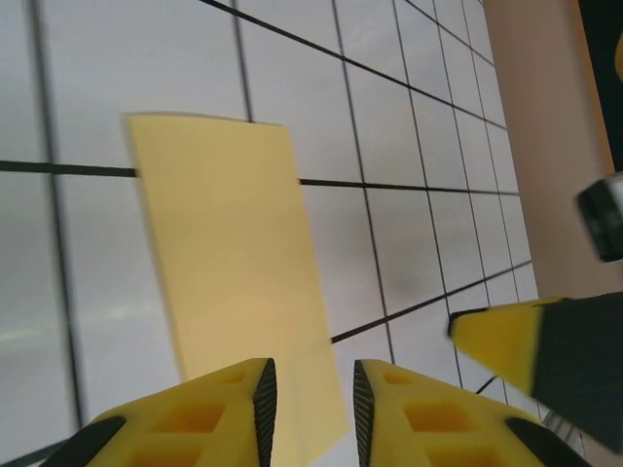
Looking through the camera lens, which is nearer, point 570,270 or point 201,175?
point 201,175

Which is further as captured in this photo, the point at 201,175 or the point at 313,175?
the point at 313,175

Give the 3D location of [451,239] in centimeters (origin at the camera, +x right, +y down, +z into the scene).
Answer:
(14.0, 0.4, 37.9)

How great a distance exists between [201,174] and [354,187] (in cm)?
12.3

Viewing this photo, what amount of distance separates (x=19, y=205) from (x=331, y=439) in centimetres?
19.5

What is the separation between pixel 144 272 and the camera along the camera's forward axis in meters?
0.163

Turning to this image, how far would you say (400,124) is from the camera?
0.343 meters

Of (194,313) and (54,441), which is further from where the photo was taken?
(194,313)

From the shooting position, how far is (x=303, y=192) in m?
0.240

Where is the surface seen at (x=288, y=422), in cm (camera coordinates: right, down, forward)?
(-1.1, 10.0, 20.4)

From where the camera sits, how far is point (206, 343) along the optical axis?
17.8cm

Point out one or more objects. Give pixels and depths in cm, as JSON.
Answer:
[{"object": "paper", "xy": [224, 262], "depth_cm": 19.1}]

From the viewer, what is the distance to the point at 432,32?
1.408ft

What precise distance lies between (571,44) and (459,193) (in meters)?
0.359

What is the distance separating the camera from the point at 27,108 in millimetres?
141

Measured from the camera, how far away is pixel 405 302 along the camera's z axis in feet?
0.993

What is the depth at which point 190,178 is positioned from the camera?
185 millimetres

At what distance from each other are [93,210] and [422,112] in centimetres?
32.1
